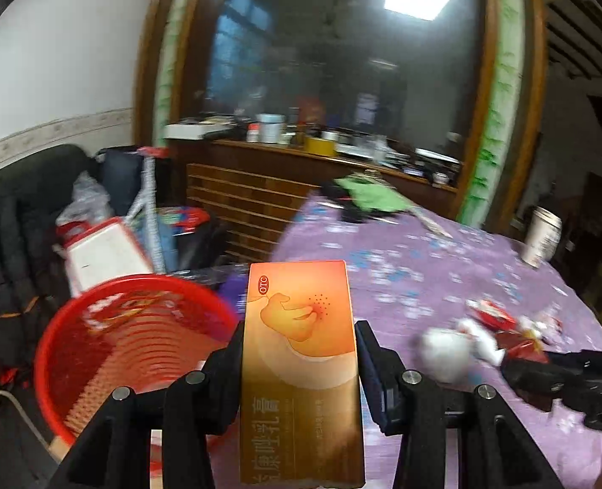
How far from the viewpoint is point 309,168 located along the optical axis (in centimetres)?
87.5

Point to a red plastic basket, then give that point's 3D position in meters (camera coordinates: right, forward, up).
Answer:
[132, 342], at (-0.202, 0.247, -0.114)

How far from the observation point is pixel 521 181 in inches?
29.80

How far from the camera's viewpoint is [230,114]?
3.473 ft

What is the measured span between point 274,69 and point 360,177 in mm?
690

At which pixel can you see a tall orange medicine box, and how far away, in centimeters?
[302,372], 9.0 centimeters

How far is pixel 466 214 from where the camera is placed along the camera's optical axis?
102.1 cm

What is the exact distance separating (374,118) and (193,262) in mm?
873

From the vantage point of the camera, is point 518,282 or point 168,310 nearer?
point 168,310

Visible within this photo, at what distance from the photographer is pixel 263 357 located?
0.094 meters

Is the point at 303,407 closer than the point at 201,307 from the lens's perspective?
Yes

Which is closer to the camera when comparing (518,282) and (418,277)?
(418,277)

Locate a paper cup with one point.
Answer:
(540, 236)

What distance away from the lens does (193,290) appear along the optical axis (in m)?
0.250

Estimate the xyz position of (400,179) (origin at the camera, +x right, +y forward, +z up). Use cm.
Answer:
(35.3, 85.7, 23.3)

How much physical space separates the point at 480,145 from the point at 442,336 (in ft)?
2.893

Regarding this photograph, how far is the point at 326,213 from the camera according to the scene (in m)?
0.576

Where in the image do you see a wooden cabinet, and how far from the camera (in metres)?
(255, 198), 0.985 metres

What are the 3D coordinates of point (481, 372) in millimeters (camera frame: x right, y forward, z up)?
(229, 239, -158)

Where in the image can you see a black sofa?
[14,241]

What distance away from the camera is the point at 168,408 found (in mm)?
58

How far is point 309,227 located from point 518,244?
79.5 centimetres
